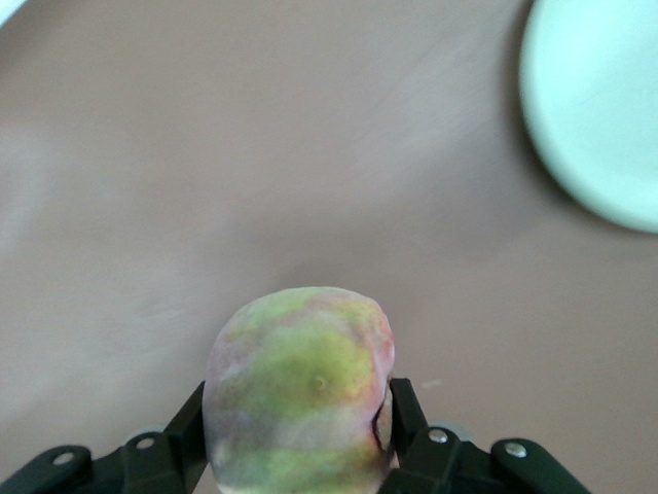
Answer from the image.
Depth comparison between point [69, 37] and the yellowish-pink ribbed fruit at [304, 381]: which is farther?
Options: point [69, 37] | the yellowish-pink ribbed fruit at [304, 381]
point [69, 37]
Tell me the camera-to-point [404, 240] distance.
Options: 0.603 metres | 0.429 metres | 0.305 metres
0.305 metres
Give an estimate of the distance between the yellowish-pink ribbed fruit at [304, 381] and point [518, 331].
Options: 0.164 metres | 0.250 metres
0.250 metres
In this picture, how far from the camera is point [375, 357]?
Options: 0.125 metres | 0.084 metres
0.125 metres
